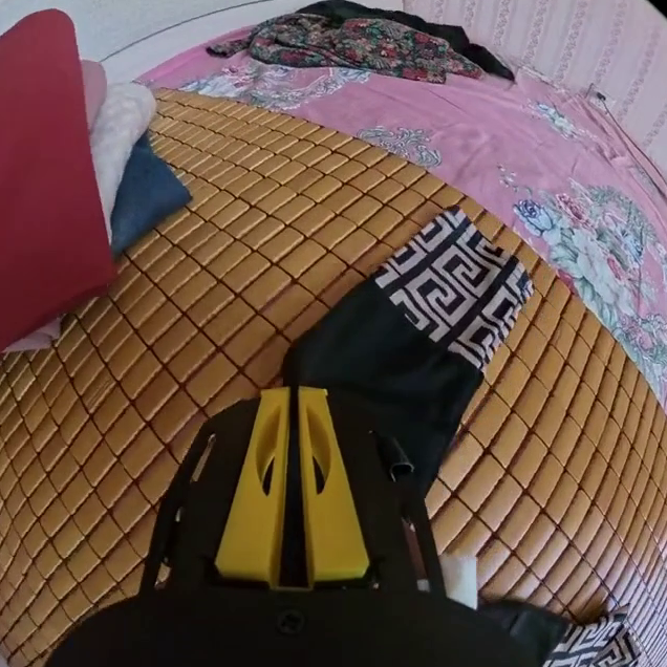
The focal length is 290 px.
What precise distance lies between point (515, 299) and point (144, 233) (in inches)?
12.27

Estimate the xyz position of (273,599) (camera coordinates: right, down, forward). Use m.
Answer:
(-0.009, 0.048, 0.038)

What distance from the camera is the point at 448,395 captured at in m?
0.167

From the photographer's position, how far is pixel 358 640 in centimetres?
3.2

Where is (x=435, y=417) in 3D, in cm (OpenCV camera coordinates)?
(6.1, 4.7, 16.2)

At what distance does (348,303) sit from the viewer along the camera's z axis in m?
0.188

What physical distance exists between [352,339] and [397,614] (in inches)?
5.86

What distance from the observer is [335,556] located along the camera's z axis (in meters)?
0.053

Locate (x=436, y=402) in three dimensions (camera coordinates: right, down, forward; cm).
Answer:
(6.2, 3.8, 16.6)

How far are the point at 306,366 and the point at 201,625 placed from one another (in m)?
0.142

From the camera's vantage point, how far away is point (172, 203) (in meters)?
0.237

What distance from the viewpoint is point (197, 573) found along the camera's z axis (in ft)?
0.144

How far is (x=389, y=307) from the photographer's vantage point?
190 millimetres

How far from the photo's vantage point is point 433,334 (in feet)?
0.612

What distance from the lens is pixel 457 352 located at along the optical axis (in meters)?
0.180

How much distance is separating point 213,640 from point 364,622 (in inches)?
1.07
